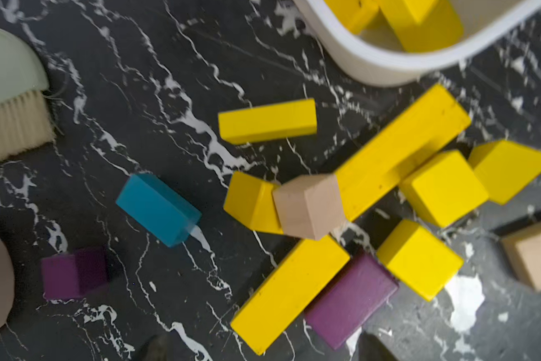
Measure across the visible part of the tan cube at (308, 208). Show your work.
Real size ≈ 4.0 cm
Endpoints: (277, 216), (341, 200)
Size in the image = √((341 - 277)² + (216 - 200)²) = 66 px
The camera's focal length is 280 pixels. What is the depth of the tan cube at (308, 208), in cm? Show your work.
Depth = focal length · real size / size in the image = 280 · 4.0 / 66 = 17.0 cm
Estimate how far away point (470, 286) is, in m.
0.182
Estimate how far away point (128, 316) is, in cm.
22.6
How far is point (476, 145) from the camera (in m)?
0.179
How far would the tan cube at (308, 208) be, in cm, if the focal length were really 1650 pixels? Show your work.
Depth = focal length · real size / size in the image = 1650 · 4.0 / 66 = 100.0 cm
